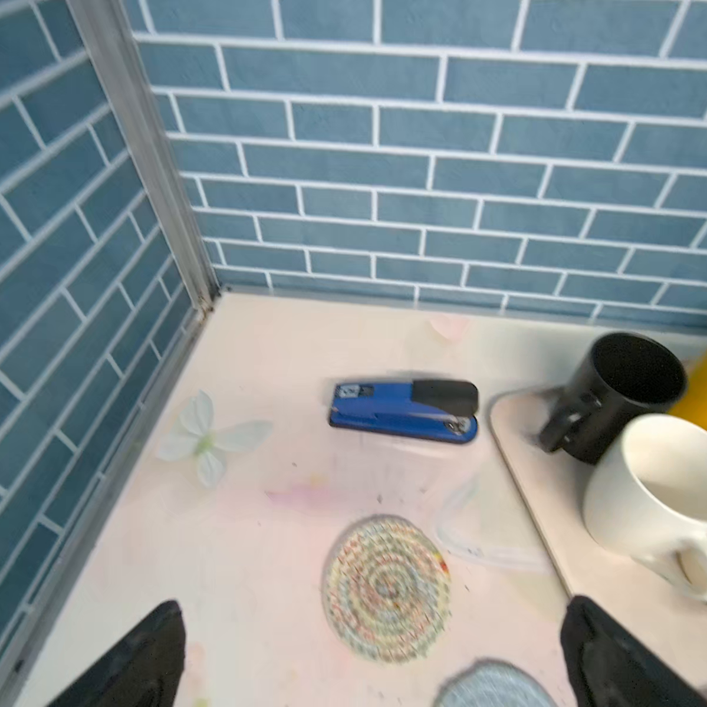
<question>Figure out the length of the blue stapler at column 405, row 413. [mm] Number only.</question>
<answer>141</answer>
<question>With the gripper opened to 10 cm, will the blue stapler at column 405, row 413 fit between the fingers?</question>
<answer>Yes.</answer>
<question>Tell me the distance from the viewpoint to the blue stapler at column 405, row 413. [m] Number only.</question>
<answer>0.399</answer>
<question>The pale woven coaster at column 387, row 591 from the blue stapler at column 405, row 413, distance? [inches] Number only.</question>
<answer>5.9</answer>
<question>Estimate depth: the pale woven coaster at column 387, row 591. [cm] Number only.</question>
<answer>33.3</answer>
